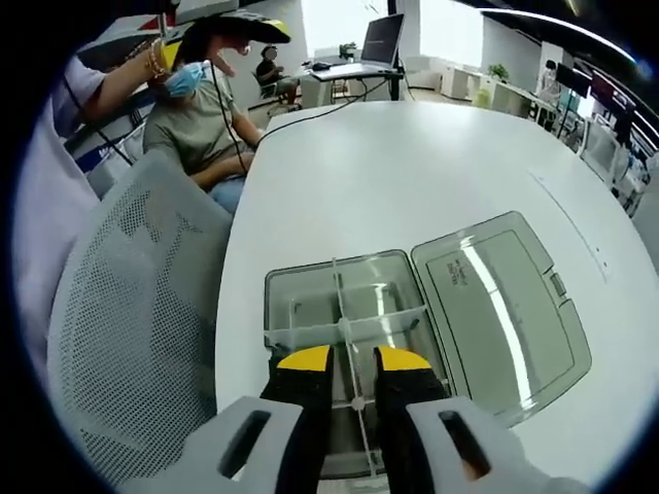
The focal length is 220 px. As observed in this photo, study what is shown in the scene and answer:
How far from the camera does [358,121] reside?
0.464 m

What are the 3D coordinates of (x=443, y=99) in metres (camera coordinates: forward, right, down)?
(3.208, 1.937, -3.018)

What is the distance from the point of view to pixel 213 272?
238 millimetres

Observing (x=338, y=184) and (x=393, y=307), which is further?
(x=338, y=184)

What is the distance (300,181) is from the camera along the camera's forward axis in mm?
319

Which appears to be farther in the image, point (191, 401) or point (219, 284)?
point (219, 284)

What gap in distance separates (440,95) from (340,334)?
5128 millimetres

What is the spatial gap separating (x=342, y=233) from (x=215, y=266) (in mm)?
169

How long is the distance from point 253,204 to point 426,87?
200.12 inches

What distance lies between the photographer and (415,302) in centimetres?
15.1

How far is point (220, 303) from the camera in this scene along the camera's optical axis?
20.4 cm

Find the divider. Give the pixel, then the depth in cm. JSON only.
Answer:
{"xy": [348, 327], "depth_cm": 14.4}

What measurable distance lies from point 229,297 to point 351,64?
42.08 inches

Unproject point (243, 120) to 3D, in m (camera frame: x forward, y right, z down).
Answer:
(0.792, -0.471, -0.604)

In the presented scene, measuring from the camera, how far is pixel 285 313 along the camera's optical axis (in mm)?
191

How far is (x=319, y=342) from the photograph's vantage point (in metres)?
0.152

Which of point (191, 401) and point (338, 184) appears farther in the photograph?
point (338, 184)

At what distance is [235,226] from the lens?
10.76 inches
